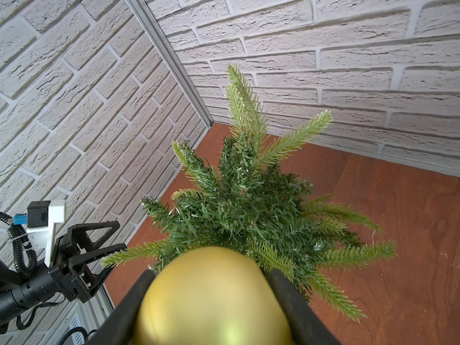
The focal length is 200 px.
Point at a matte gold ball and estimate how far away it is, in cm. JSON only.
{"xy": [209, 304], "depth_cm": 6.4}
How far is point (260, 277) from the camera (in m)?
0.076
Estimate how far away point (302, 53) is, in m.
0.420
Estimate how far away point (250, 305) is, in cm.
6.5
